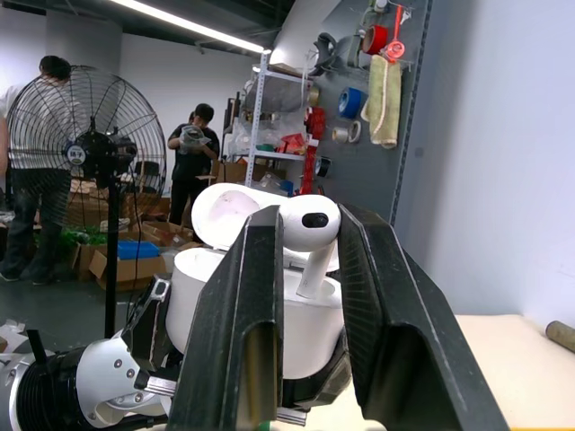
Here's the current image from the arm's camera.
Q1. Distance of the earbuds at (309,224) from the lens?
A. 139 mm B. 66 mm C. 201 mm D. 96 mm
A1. D

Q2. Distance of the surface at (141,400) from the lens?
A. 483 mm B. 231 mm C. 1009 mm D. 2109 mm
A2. B

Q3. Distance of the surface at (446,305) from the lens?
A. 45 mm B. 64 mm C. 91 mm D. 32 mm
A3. B

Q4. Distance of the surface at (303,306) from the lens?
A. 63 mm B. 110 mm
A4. B

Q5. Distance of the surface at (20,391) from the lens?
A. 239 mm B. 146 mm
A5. A

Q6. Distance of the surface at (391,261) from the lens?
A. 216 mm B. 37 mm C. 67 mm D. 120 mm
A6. C

